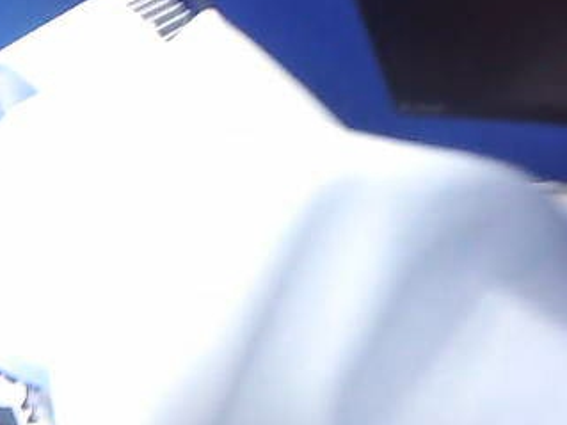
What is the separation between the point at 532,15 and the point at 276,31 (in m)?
0.46

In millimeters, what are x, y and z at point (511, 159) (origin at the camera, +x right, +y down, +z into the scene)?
(183, -44, 676)

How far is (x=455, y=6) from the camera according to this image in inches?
17.55

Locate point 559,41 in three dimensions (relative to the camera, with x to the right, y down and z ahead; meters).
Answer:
(0.137, -0.086, 0.418)

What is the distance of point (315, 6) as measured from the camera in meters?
0.79

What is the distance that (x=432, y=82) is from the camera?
497 mm

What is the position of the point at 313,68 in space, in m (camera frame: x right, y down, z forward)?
(0.031, -0.150, 0.841)

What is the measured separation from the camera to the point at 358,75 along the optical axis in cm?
80.3

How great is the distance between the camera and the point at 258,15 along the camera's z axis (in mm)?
856

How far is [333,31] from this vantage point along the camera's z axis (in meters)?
0.79

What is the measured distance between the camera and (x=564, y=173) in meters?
0.65

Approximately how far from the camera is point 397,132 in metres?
0.79

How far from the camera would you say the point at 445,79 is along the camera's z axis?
488mm
